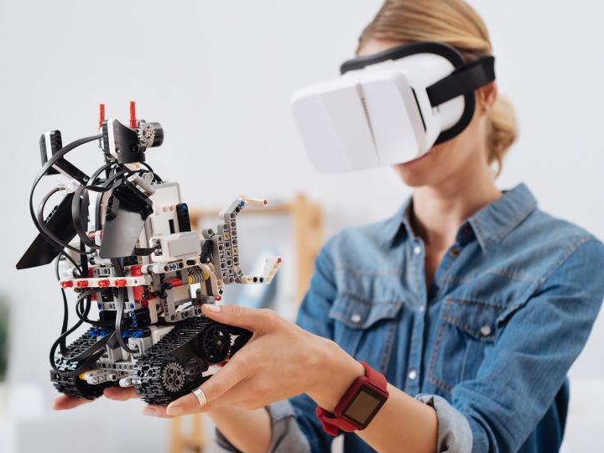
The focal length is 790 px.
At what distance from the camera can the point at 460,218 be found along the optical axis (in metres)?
1.35

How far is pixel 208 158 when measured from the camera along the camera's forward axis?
10.2ft

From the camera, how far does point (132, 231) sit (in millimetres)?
841

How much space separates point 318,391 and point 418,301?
16.8 inches

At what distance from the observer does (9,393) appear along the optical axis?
2.52 meters

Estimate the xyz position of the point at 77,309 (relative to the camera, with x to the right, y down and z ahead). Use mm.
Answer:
(-268, 99, 930)

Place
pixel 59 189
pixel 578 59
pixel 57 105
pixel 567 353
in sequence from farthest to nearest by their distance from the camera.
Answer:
pixel 57 105 → pixel 578 59 → pixel 567 353 → pixel 59 189

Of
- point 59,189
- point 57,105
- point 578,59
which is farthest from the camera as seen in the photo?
point 57,105

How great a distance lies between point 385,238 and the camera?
4.60 ft

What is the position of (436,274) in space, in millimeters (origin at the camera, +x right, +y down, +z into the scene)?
(222, 80, 1312)

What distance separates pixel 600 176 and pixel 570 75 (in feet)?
1.18

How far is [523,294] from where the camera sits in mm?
1177

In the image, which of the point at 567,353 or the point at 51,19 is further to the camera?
the point at 51,19

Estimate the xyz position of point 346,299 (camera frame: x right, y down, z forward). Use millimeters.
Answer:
(76, 125, 1362)

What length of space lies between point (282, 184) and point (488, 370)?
202cm

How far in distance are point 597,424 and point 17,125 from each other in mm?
2507

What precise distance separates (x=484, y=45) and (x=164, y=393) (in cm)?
81

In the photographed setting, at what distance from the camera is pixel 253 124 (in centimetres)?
308

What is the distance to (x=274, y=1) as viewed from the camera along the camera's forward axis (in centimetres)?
306

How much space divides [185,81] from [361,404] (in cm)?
242

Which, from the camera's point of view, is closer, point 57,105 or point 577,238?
point 577,238

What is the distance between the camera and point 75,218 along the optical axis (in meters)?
0.84

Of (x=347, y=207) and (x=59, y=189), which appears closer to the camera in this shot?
(x=59, y=189)
